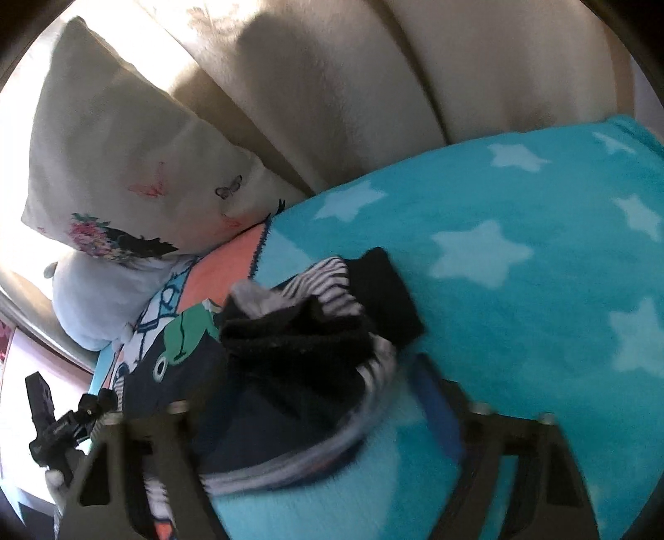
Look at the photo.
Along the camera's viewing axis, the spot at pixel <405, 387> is 125 mm out.
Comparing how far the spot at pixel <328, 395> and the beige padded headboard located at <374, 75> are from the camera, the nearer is the spot at pixel <328, 395>.
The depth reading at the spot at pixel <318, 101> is 179 mm.
